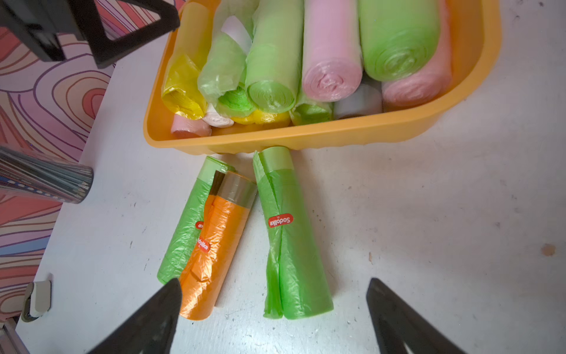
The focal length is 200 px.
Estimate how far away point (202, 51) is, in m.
0.264
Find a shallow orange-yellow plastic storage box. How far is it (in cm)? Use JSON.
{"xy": [476, 20], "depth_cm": 13.1}
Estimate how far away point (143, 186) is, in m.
0.362
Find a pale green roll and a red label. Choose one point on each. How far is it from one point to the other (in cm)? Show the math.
Pale green roll: at (276, 53), depth ≈ 17.0 cm
Red label: at (284, 219), depth ≈ 18.3 cm
Gap across the image ≈ 13.5 cm
Depth gap = 18.3 − 17.0 = 1.3 cm
Distance = √(gap across the image² + depth gap²) = √(13.5² + 1.3²) = 13.6 cm
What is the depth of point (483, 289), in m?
0.144
